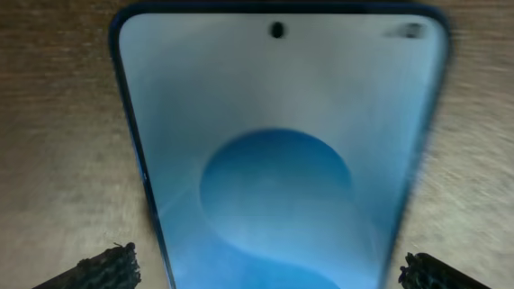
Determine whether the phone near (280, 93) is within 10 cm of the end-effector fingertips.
yes
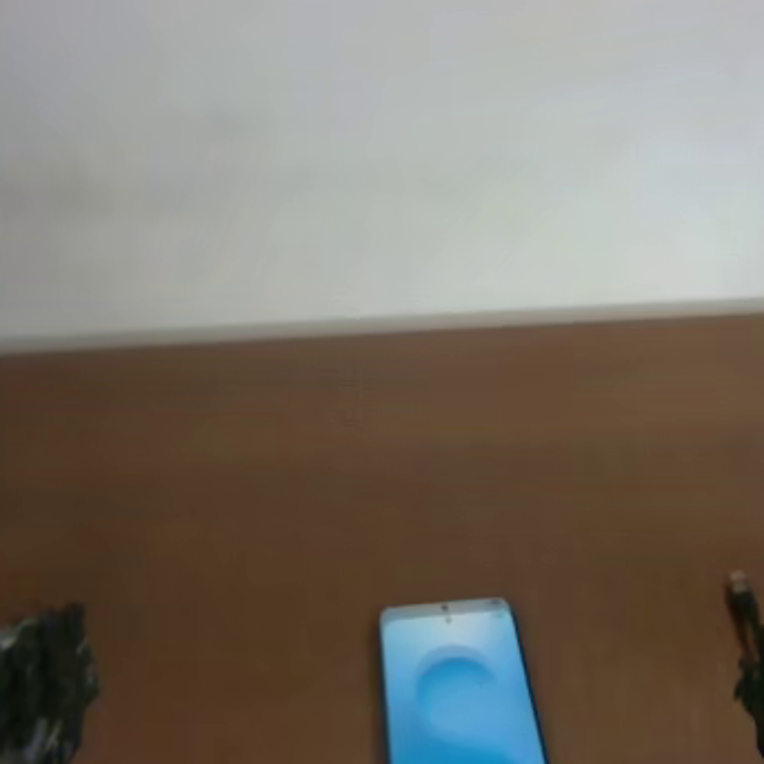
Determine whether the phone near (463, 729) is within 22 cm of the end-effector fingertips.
no
